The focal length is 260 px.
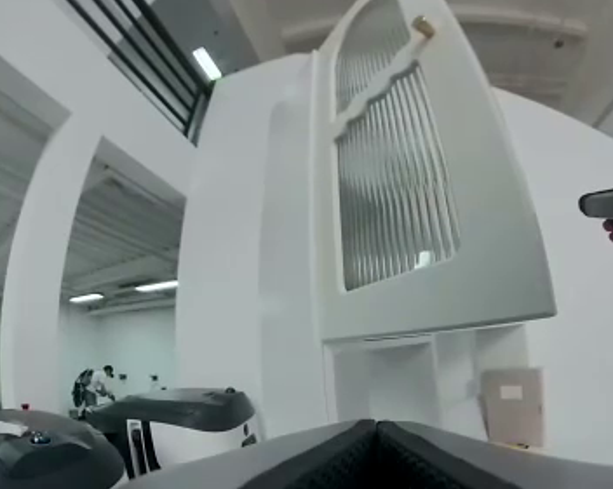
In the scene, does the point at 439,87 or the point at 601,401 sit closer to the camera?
the point at 439,87

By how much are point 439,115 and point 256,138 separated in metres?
1.90

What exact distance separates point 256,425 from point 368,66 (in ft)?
4.60

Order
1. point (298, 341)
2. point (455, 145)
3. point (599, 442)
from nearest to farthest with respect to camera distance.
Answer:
point (455, 145), point (298, 341), point (599, 442)

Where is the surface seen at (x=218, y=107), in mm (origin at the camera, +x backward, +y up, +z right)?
(-2323, 1224, -809)

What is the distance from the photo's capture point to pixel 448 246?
203 mm

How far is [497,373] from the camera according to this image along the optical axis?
0.79 m

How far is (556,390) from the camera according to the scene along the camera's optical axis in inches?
26.82

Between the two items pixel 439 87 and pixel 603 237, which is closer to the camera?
pixel 439 87

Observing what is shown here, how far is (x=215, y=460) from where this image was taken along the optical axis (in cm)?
7.1

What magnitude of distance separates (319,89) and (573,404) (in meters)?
1.48

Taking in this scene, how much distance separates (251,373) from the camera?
131.4 cm

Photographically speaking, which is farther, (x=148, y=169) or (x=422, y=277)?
(x=148, y=169)

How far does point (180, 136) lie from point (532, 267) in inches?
92.25

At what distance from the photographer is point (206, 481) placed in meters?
0.06

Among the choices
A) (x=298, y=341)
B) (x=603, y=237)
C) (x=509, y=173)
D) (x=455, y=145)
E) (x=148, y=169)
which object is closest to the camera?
(x=509, y=173)

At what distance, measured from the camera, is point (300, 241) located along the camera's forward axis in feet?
1.42

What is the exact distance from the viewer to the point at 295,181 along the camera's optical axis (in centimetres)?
49.1

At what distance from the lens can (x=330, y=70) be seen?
544 mm

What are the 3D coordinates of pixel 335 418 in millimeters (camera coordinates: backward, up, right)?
(-319, -243, 31)

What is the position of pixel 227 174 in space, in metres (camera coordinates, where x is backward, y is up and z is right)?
(-1.909, 0.493, -0.562)

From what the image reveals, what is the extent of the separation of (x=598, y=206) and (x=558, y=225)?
124.7cm

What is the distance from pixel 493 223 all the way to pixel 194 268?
1793 mm
